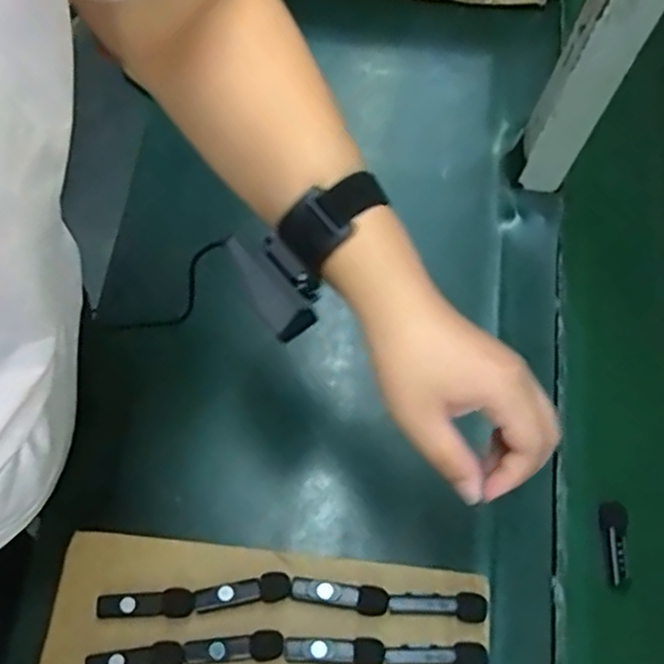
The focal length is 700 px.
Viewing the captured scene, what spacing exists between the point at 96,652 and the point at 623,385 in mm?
475

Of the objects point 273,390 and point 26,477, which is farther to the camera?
point 273,390

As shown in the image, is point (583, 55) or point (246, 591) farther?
point (583, 55)

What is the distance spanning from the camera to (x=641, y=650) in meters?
0.521

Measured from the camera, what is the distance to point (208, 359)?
2.091ft

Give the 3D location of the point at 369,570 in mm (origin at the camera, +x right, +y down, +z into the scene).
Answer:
(26, 165, 475)

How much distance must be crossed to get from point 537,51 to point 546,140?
0.678 ft

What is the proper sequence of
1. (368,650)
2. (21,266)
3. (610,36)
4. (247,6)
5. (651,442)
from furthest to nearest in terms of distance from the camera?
(651,442), (610,36), (368,650), (247,6), (21,266)

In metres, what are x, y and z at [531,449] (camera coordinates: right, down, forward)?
(0.105, 0.063, 0.375)

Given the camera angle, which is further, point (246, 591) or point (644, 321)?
point (644, 321)

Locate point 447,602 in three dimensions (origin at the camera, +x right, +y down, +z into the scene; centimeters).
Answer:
(7.6, 17.8, 45.5)

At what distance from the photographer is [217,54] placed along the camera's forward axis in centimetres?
38.5

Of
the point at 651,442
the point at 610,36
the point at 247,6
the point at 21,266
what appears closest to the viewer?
the point at 21,266

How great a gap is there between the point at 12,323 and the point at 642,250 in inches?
22.83

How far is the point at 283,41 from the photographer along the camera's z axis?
1.292ft

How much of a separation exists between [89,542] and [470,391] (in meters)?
0.294

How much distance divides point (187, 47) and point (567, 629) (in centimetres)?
48.3

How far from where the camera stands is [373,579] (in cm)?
47.0

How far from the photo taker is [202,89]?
1.281ft

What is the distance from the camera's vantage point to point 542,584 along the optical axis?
0.547m

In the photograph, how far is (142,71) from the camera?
39.7 centimetres

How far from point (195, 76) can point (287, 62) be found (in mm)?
50

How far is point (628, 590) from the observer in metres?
0.543
